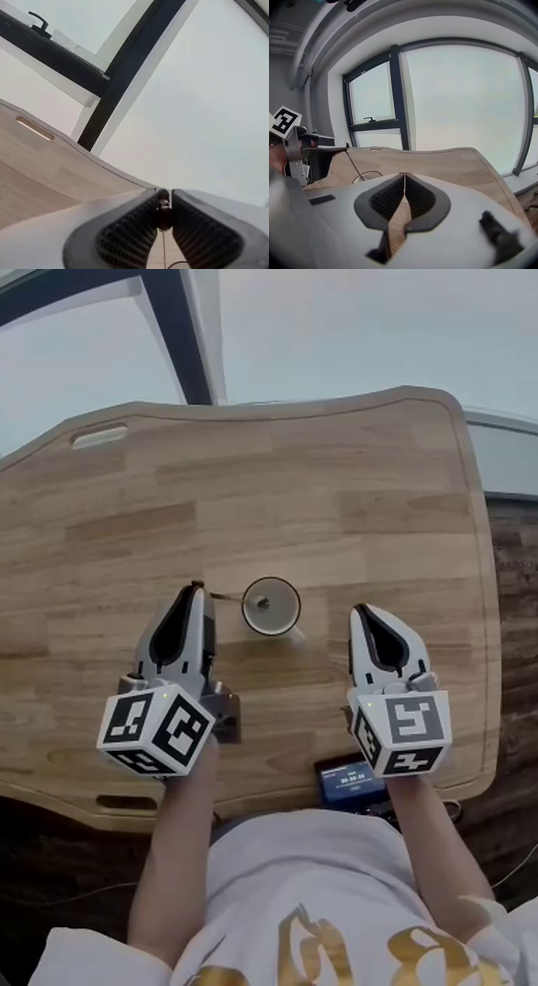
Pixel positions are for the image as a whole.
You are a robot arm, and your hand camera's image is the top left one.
In this picture, how far from the camera is the handle @ (x=164, y=220) (centimetres)? 9.9
What depth does the camera see the point at (x=179, y=130) at (centimetres)? 88.6
Say whether the point at (x=43, y=46) is located less than 90 cm from the camera that shot this. yes
